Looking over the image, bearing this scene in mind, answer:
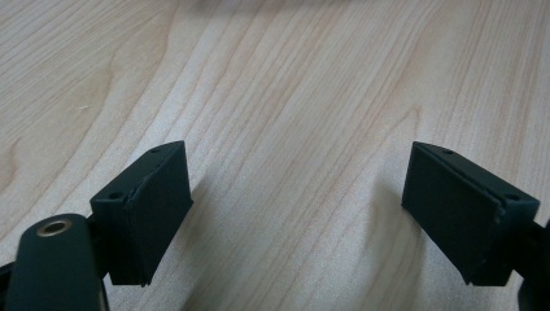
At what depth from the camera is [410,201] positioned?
9.6cm

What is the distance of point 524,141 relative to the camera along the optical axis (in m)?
0.114

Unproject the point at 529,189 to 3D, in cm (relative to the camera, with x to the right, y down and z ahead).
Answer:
(9.6, 1.3, 10.5)

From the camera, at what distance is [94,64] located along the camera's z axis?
0.132 meters

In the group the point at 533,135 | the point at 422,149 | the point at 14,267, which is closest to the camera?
the point at 14,267

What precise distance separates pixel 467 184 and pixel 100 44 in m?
0.161

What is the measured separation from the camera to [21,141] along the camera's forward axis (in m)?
0.113

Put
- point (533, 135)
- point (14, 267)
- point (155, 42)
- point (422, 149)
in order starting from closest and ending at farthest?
1. point (14, 267)
2. point (422, 149)
3. point (533, 135)
4. point (155, 42)

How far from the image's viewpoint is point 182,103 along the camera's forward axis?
12.2 cm

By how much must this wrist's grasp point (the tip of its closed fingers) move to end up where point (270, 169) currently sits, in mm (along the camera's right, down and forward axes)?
(-12, 3, -3)

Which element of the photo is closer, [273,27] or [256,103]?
[256,103]

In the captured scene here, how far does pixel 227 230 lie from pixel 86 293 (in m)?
0.055

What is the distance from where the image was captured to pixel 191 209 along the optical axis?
0.102 meters

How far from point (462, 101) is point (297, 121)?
0.074 m

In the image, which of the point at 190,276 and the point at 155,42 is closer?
the point at 190,276

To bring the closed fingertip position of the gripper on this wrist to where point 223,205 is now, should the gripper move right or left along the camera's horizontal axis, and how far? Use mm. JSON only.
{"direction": "left", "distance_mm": 28}

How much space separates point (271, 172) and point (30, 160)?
9.5 cm

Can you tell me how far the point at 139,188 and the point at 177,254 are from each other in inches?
1.52

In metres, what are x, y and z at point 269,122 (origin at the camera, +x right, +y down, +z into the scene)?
(-0.002, -0.014, 0.118)

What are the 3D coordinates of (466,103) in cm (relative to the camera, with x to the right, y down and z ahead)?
(8.4, -2.3, 12.3)

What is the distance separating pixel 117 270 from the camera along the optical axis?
0.219 feet

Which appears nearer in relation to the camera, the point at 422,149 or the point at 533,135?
the point at 422,149

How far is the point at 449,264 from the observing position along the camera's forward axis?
93 mm

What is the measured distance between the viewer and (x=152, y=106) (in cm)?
12.1

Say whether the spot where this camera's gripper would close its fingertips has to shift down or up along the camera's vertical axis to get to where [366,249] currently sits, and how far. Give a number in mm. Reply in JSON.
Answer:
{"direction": "down", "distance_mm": 30}

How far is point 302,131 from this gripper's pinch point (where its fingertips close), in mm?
13

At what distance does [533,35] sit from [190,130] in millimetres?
175
